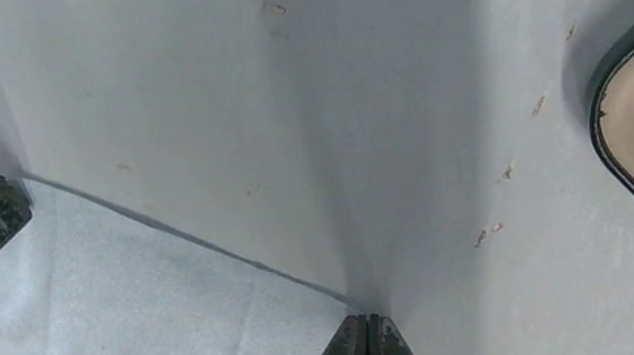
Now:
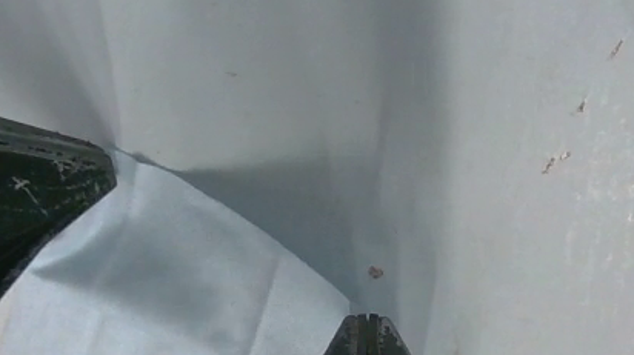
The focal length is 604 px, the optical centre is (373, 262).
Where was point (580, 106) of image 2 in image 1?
[507, 172]
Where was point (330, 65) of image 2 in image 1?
[224, 149]
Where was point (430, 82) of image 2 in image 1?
[334, 159]
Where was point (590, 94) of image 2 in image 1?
[515, 158]
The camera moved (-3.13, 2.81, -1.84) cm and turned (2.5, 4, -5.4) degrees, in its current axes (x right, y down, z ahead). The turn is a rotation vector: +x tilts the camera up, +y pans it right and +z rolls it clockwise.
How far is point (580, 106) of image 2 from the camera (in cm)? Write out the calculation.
In image 1: (507, 172)
Lens distortion: small
Without the rotation = (507, 172) rotated by (-2.5, -4, 5.4) degrees = (469, 211)
Disparity in x = 469 - 580 = -111 px
Pixels from centre = 469 - 373 = 96 px
Depth = (focal length × move right - pixels from centre × move ahead) / disparity = (604 × (-3.13) - 96 × (-1.84)) / (-111) = (-1890.52 - (-176.64)) / (-111) = -1713.88 / (-111) = 15.4 cm
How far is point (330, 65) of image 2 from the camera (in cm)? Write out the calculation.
In image 1: (224, 149)
Lens distortion: small
Without the rotation = (224, 149) rotated by (-2.5, -4, 5.4) degrees = (190, 159)
Disparity in x = 190 - 330 = -140 px
Pixels from centre = 190 - 373 = -183 px
Depth = (focal length × move right - pixels from centre × move ahead) / disparity = (604 × (-3.13) - (-183) × (-1.84)) / (-140) = (-1890.52 - 336.72) / (-140) = -2227.24 / (-140) = 15.9 cm
